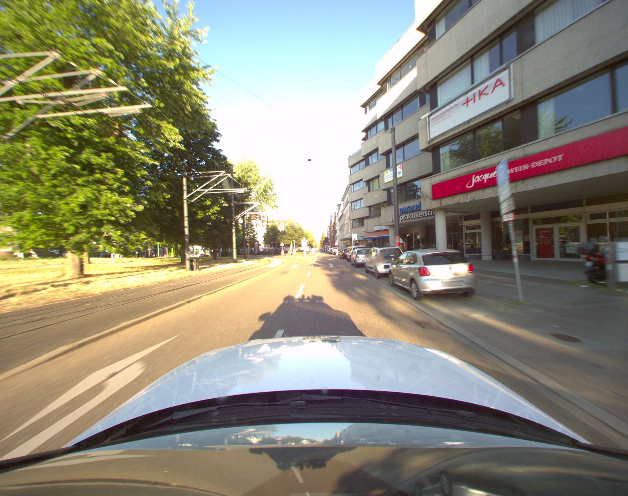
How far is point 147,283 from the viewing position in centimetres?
1130

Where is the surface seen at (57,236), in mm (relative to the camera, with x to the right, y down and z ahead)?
(-12243, -444, 11007)

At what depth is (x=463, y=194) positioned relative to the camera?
12758 millimetres

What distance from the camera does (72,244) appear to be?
10.3 m

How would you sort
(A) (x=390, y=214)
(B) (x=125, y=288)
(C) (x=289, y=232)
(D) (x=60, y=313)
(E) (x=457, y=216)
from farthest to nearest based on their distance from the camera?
(C) (x=289, y=232) > (A) (x=390, y=214) > (E) (x=457, y=216) > (B) (x=125, y=288) > (D) (x=60, y=313)

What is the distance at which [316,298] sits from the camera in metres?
7.47

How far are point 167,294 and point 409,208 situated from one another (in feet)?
67.0

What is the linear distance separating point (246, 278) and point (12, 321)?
8.29 meters

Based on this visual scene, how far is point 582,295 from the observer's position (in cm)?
599

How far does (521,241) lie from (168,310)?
19.9m

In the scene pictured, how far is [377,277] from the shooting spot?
11.7 m

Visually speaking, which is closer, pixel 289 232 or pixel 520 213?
pixel 520 213

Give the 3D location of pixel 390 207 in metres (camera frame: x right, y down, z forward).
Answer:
(7.55, -4.04, 24.51)

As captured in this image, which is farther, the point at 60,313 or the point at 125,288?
the point at 125,288

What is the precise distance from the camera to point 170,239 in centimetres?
1912

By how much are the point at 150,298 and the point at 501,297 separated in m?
10.6

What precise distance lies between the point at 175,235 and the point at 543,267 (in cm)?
2763

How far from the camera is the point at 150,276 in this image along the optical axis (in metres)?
13.3

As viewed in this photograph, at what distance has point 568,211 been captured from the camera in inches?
527

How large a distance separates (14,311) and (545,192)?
19991mm

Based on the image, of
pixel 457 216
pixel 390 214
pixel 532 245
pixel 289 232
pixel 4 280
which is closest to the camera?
pixel 4 280

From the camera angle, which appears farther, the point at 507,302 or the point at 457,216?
the point at 457,216

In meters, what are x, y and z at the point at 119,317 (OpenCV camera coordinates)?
(-4.66, 1.64, 5.52)
